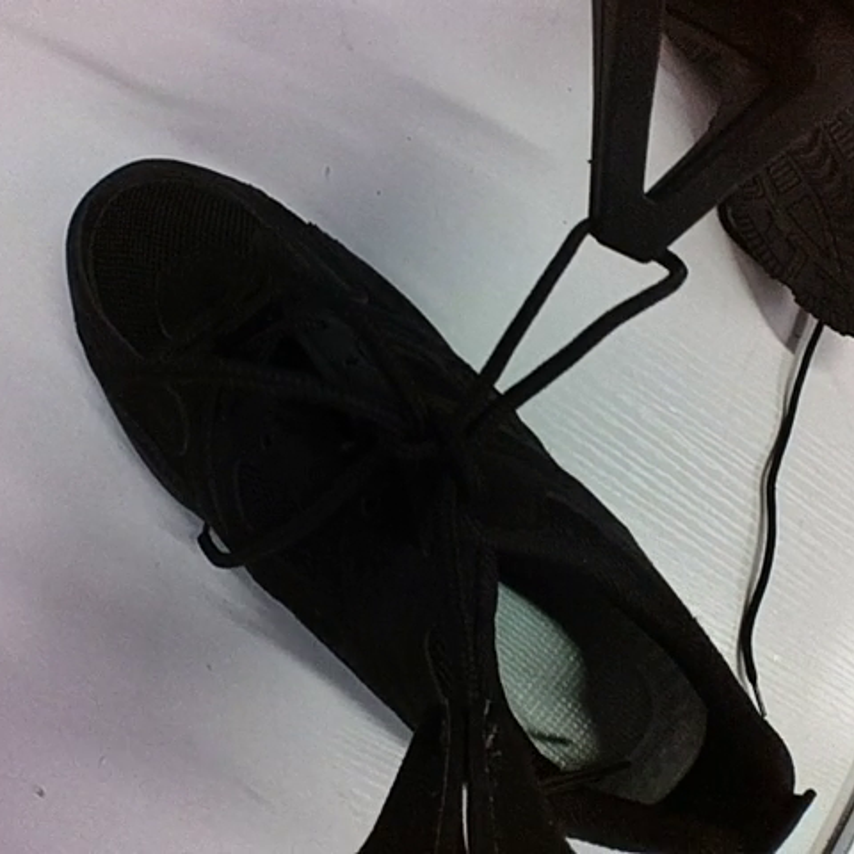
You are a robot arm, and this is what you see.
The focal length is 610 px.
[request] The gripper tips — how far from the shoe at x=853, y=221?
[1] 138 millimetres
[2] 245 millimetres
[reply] [2]
